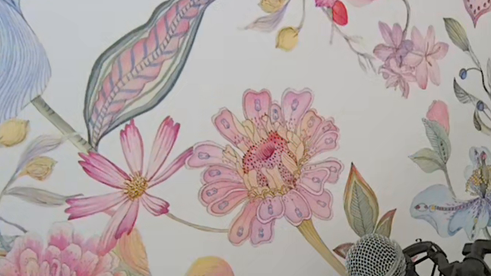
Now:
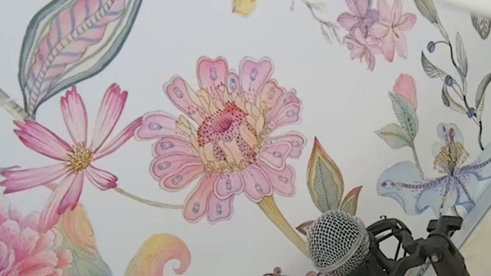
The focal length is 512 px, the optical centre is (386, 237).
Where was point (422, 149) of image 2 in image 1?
[454, 172]
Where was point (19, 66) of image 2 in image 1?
[84, 103]
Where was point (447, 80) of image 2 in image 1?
[478, 105]
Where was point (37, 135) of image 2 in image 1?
[99, 166]
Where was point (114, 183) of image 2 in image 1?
[166, 209]
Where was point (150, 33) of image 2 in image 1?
[201, 69]
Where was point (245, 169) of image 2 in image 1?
[286, 194]
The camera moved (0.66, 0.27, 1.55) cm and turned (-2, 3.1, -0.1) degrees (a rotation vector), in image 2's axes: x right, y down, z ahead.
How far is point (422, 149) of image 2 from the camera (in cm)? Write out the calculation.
Same point in image 1: (454, 172)
Lens distortion: small, but non-square pixels can throw off triangulation
Depth ≈ 62.4 cm
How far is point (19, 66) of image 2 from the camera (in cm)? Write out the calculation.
Same point in image 1: (84, 103)
Lens distortion: small, but non-square pixels can throw off triangulation
Depth ≈ 36.5 cm
